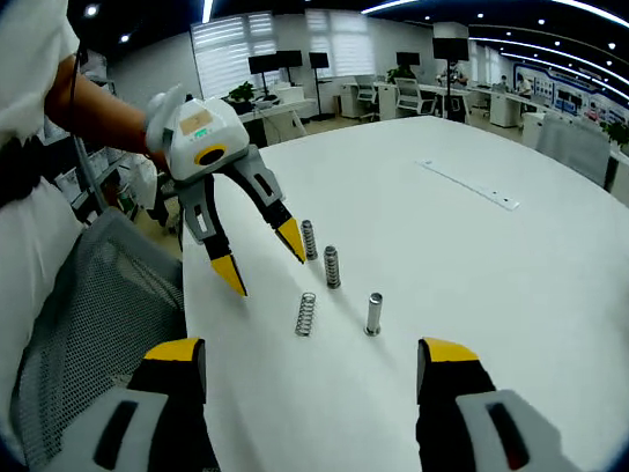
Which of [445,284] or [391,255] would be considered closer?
[445,284]

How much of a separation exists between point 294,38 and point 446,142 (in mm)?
4686

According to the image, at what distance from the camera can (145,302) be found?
10.84 inches

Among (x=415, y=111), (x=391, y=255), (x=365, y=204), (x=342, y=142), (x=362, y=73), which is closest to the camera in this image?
(x=391, y=255)

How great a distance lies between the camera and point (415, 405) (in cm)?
16.6

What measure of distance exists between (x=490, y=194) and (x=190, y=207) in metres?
0.537

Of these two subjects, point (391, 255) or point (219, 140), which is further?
point (391, 255)

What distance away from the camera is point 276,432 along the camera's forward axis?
16.4 cm

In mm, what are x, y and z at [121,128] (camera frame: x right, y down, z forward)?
(-248, -135, 217)

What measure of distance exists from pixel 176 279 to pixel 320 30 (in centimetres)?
540.0

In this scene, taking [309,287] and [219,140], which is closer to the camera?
[219,140]

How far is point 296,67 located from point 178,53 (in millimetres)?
2360

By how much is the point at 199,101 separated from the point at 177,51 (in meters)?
4.921

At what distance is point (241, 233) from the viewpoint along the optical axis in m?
0.421

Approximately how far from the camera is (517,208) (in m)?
0.366

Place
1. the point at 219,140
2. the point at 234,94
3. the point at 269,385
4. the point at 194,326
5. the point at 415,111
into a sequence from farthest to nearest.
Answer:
the point at 415,111 → the point at 234,94 → the point at 194,326 → the point at 269,385 → the point at 219,140

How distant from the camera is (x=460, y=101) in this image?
120.92 inches

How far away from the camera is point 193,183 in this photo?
0.216 meters

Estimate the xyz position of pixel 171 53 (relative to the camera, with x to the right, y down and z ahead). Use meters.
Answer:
(-2.619, -3.314, 2.936)

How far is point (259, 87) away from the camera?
3.977 m

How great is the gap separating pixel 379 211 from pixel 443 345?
0.349 meters

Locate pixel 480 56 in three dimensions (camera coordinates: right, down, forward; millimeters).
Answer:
(4540, -4826, 4050)

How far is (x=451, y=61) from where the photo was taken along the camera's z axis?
247.7cm
